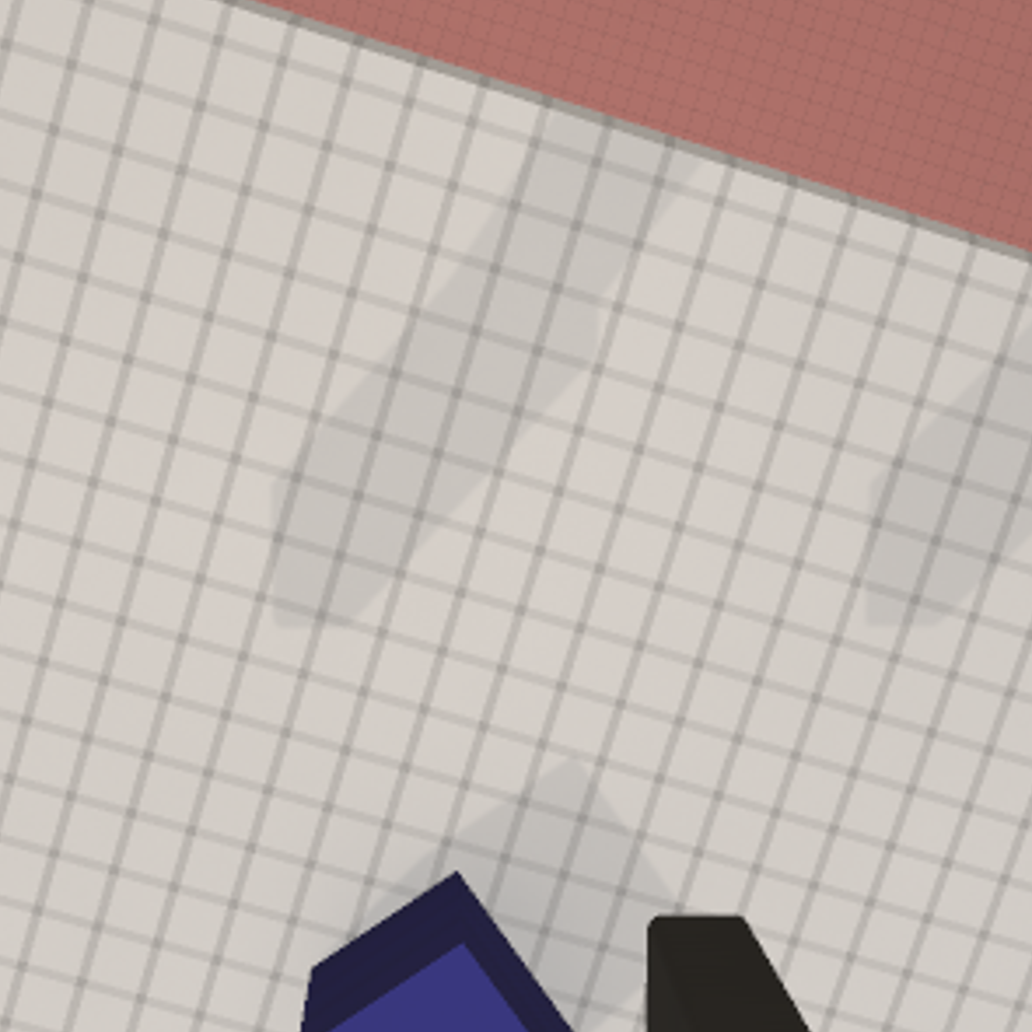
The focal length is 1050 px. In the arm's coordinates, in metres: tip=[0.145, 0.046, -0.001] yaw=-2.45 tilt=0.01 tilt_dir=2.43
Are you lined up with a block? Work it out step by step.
Block: at (439, 1019)
Spot straight below the gripper: (342, 828)
Gap right in the image ≈ 0.012 m
Gap up in the image ≈ -0.015 m
Image right, in the arm's axes = (cos(yaw), sin(yaw)) = (cos(-2.45), sin(-2.45)) = (-0.770, -0.638)
Image up, in the arm's axes = (-sin(yaw), cos(yaw)) = (0.638, -0.770)
Move = gap right × image right + gap up × image up = 0.012 × (-0.770, -0.638) + (-0.015) × (0.638, -0.770) = (-0.019, 0.004) m
Target = tip + move = (0.145, 0.046) + (-0.019, 0.004) = (0.126, 0.050) m
Distance to move = √((-0.019)² + 0.004²) = 0.019 m
Lined up (within 0.02 m)? 0.019 < 0.02, so yes
